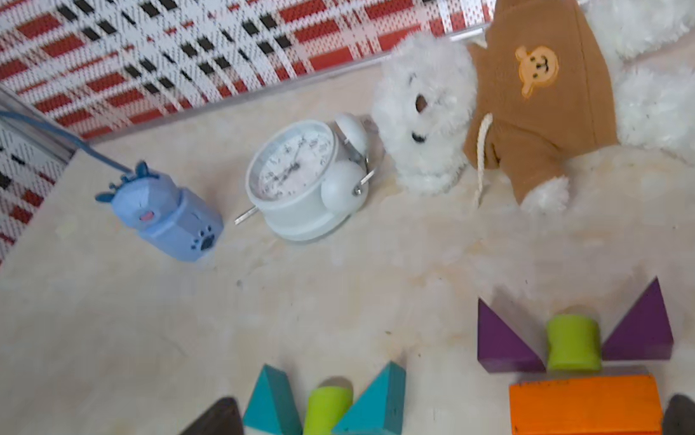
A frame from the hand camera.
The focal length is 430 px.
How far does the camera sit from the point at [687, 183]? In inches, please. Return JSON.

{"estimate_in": 11.2}

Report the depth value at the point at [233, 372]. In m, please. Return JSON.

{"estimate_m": 0.415}

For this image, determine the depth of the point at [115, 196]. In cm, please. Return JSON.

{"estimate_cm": 47.0}

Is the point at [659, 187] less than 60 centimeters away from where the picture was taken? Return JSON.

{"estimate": true}

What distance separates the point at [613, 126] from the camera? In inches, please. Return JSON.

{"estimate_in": 11.3}

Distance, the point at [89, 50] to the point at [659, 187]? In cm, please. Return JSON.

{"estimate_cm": 77.2}

